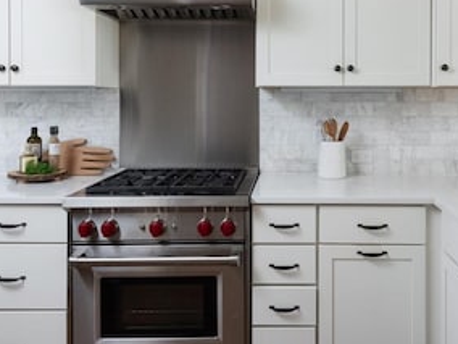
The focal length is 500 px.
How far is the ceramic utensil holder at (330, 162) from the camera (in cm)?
252.3
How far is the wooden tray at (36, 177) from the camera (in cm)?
246.8
